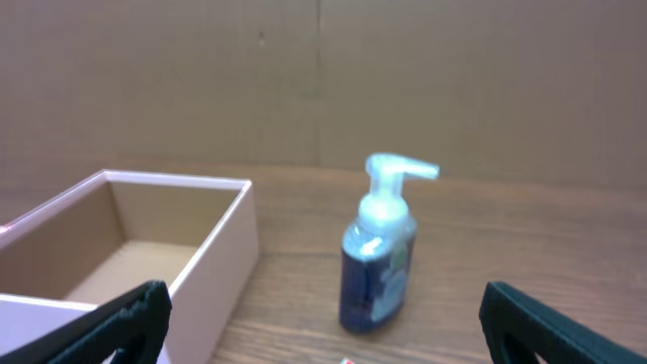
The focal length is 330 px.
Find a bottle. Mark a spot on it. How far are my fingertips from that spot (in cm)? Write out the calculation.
Where the fingertips would meet: pixel (319, 301), depth ≈ 9.5 cm
Bottle: pixel (380, 233), depth ≈ 26.9 cm
Ahead = object depth - fingertip depth = 26.9 - 9.5 = 17.4 cm
Right of the fingertips ≈ 4.9 cm
Down from the fingertips ≈ 0.8 cm
Total distance = sqrt(ahead^2 + right^2 + down^2) = sqrt(17.4^2 + 4.9^2 + 0.8^2) = 18.1 cm
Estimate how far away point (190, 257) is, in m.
0.406
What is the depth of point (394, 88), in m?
0.560
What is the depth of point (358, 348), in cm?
29.6
